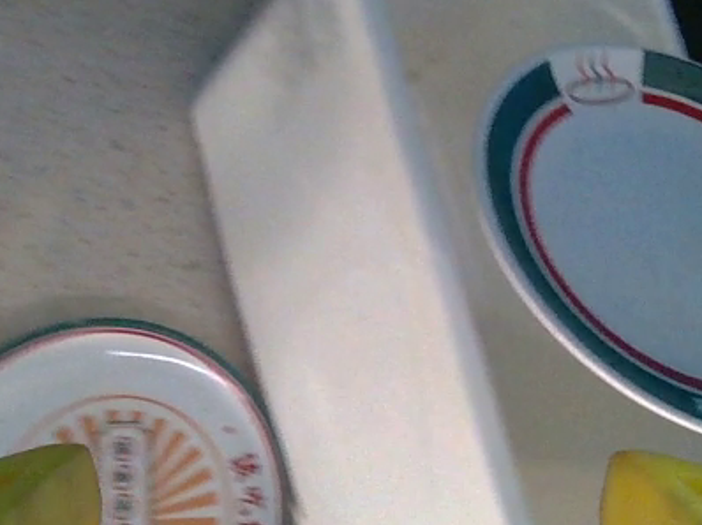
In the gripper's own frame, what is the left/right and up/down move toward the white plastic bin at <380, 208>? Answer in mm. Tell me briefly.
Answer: Go 11 mm to the right and 39 mm down.
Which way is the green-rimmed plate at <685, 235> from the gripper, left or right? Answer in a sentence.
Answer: To reach the green-rimmed plate at <685, 235>, the hand has to go right.
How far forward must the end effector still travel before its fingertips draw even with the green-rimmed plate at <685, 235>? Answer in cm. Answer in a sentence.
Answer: The approach depth from the fingertips to the green-rimmed plate at <685, 235> is about 18.4 cm.
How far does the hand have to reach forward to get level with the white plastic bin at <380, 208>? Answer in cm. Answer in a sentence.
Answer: Along the gripper's pointing direction, the white plastic bin at <380, 208> lies ahead of the fingertips by 17.5 cm.
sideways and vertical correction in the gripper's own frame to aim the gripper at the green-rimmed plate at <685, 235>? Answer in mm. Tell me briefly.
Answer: Go 137 mm to the right and 54 mm down.
